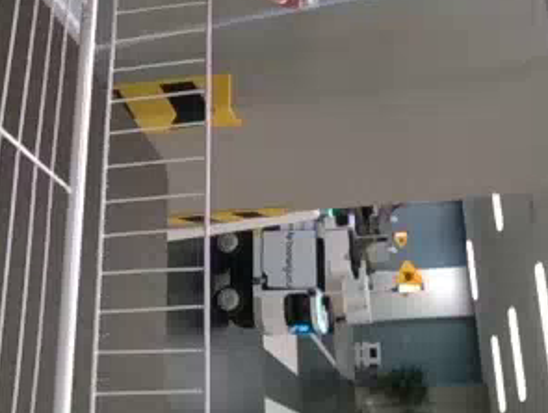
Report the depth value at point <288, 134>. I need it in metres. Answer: 1.79
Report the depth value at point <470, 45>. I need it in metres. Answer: 1.61
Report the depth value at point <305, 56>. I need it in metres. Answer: 1.69
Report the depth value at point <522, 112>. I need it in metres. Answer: 1.74
